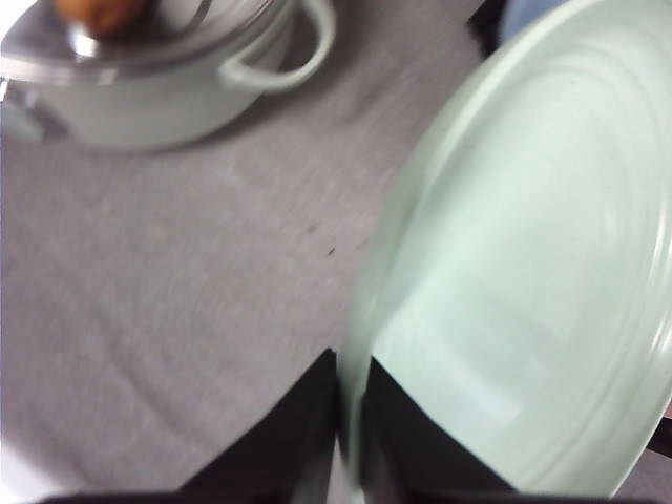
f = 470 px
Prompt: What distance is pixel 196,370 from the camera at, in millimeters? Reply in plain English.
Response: 348 millimetres from the camera.

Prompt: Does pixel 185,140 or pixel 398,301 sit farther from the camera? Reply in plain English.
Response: It would be pixel 185,140.

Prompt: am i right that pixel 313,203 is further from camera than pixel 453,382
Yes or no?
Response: Yes

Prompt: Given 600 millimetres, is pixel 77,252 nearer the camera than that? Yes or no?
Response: Yes

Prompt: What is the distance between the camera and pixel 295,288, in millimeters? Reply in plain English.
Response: Somewhere near 368 millimetres.

